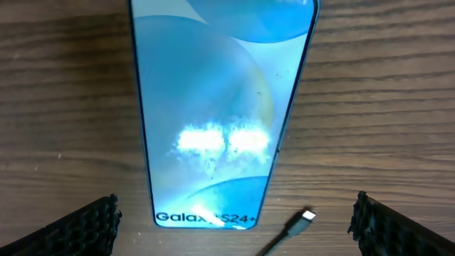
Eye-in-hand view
From the gripper's perspective, how far above or below its aim is the phone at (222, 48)? Give it in inches. A rough figure will do.

up by 2

